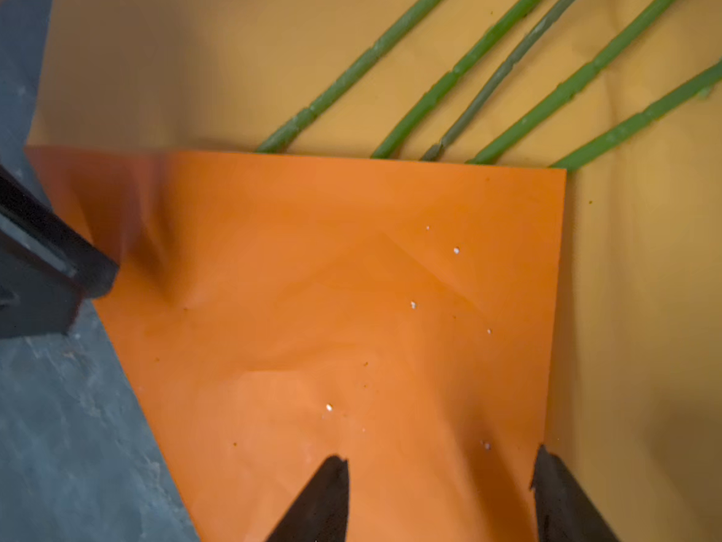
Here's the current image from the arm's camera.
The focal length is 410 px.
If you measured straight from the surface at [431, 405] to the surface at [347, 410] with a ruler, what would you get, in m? roughly 0.030 metres
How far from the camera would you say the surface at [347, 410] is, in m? roughly 0.148 metres
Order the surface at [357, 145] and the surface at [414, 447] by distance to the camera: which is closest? the surface at [414, 447]
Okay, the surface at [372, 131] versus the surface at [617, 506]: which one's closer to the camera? the surface at [617, 506]
